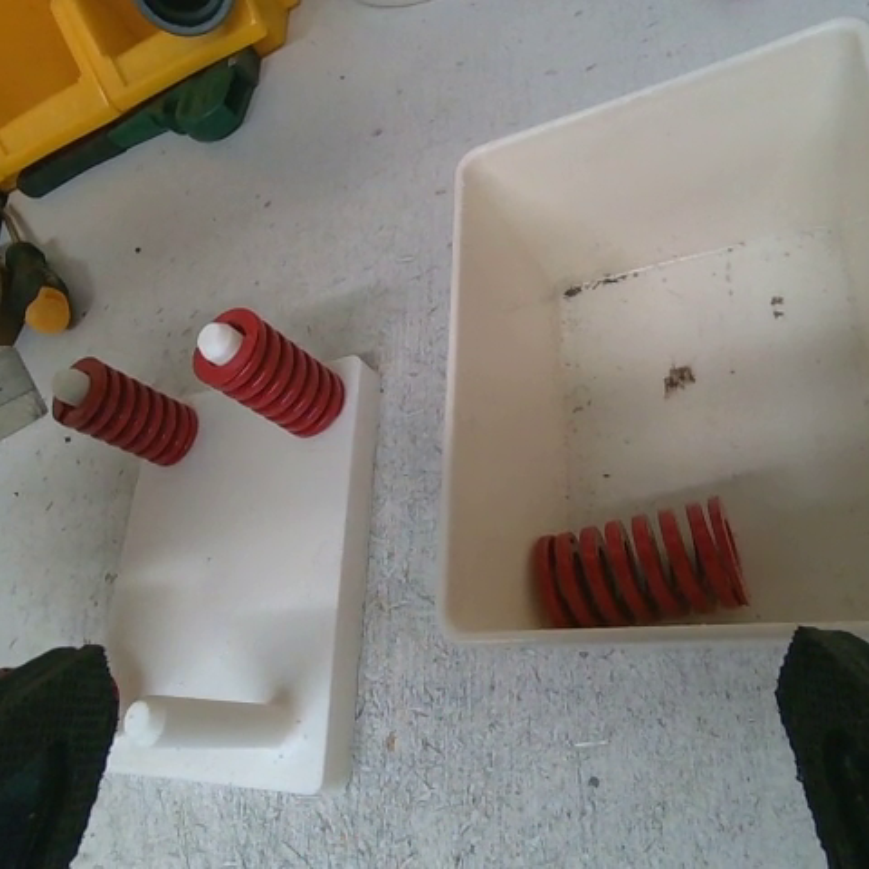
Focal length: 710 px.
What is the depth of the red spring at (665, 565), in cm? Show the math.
True size ≈ 5.2 cm
Edge pixels: (540, 594), (736, 550)
Size in pixels = √((736 − 540)² + (594 − 550)²) = 201 px
Distance from the camera = focal length × true size ÷ size in pixels = 710 × 5.2 ÷ 201 = 18.4 cm
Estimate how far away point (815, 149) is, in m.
0.197
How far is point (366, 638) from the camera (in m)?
0.249
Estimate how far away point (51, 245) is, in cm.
47.8
